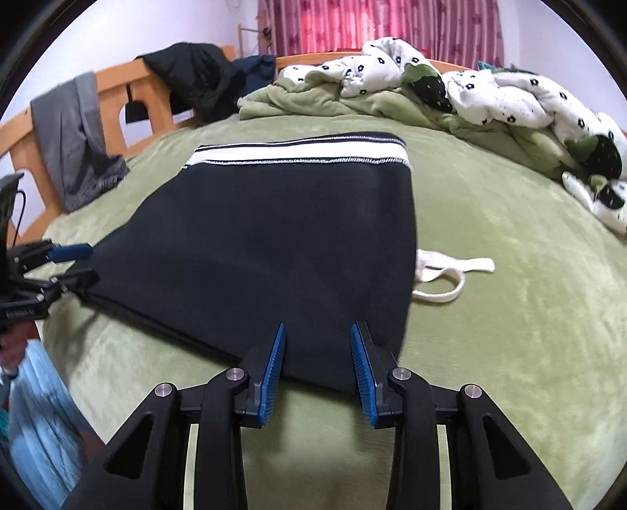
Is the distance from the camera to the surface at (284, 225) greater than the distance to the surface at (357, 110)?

No.

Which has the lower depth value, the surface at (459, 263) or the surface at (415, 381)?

The surface at (415, 381).

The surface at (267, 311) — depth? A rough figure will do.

About 134 millimetres.

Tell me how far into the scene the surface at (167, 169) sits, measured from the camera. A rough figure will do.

About 434 millimetres.

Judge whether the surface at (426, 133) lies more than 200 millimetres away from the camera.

Yes.

